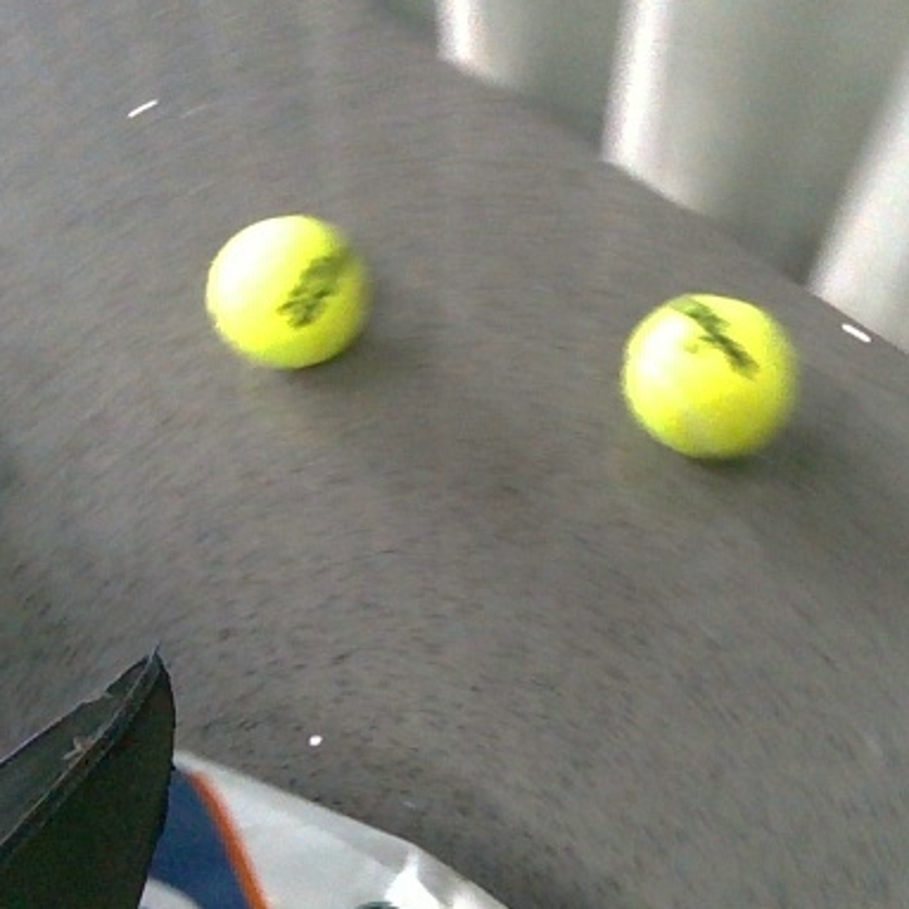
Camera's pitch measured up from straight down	36 degrees
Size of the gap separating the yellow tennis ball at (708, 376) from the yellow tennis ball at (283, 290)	0.122 m
